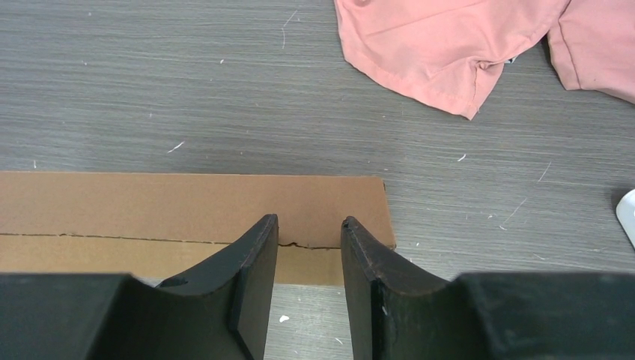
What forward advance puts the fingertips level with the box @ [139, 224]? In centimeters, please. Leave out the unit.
1.7
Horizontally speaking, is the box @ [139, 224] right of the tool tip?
no
